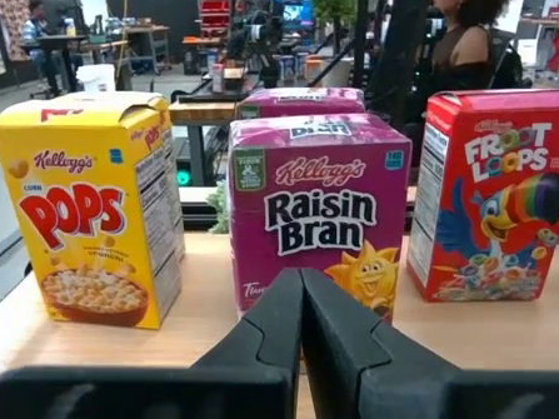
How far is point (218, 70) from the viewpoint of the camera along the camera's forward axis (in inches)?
70.60

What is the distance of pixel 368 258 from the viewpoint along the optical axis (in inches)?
7.02

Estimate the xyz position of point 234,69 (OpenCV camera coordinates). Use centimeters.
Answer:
(-19.8, -61.2, 177.7)

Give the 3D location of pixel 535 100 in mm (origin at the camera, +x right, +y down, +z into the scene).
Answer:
(135, -57, 217)

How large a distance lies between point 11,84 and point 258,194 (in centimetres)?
640.3

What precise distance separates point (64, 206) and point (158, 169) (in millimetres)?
53

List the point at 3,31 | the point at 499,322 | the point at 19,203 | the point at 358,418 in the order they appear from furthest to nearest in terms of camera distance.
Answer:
1. the point at 3,31
2. the point at 499,322
3. the point at 19,203
4. the point at 358,418

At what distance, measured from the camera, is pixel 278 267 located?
0.180 metres

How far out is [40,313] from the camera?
251 mm

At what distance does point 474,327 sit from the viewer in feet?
0.791

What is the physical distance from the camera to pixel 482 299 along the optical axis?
25.8cm

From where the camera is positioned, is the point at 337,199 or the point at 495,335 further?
the point at 495,335

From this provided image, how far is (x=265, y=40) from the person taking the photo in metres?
1.596

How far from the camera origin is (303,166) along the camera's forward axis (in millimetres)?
163

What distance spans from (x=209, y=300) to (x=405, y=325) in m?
0.124

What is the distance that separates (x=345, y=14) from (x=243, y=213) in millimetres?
1885

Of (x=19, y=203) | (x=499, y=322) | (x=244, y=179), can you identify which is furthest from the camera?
(x=499, y=322)

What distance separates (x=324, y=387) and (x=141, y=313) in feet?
0.595

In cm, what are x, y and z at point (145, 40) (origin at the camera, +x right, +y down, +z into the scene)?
(-170.8, -214.9, 512.4)

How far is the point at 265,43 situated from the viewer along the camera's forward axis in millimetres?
1601

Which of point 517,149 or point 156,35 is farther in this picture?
point 156,35

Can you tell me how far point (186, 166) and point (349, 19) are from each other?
1013mm

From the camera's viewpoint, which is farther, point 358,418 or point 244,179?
point 244,179
